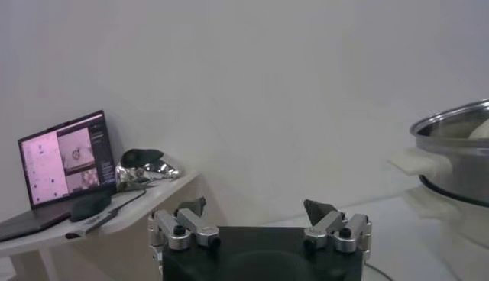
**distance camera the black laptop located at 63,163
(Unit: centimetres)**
81.2 cm.

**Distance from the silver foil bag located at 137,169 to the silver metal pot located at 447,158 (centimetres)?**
67.7 cm.

